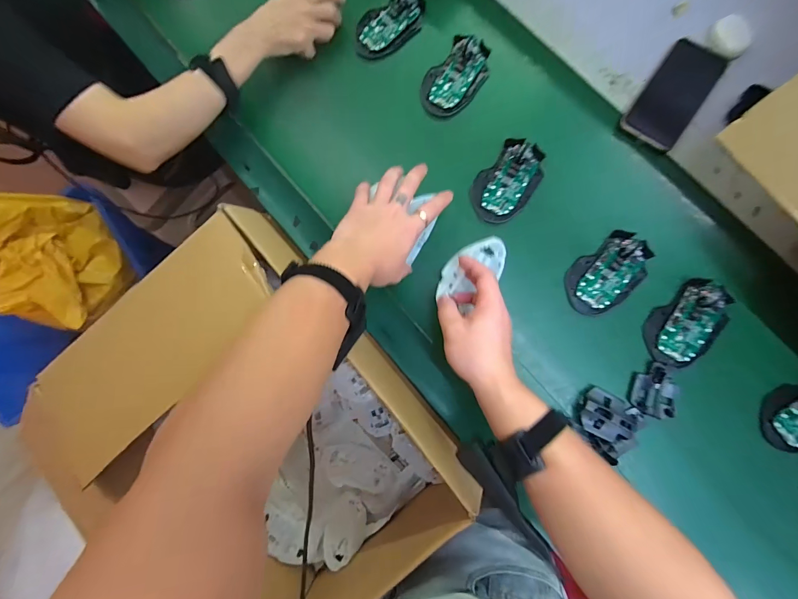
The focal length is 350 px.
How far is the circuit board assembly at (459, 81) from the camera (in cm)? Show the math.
Endpoints: (483, 41), (427, 113)
True span ≈ 12.9 cm
Span in pixels = √((483 − 427)² + (113 − 41)²) = 91 px
Distance from the camera = focal length × true span ÷ span in pixels = 350 × 12.9 ÷ 91 = 49.6 cm
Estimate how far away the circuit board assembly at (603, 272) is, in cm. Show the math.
Endpoints: (570, 303), (647, 243)
True span ≈ 12.5 cm
Span in pixels = √((647 − 570)² + (303 − 243)²) = 98 px
Distance from the camera = focal length × true span ÷ span in pixels = 350 × 12.5 ÷ 98 = 44.6 cm
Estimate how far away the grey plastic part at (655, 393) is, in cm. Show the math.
Endpoints: (653, 361), (653, 418)
True span ≈ 7.1 cm
Span in pixels = 418 − 361 = 57 px
Distance from the camera = focal length × true span ÷ span in pixels = 350 × 7.1 ÷ 57 = 43.6 cm
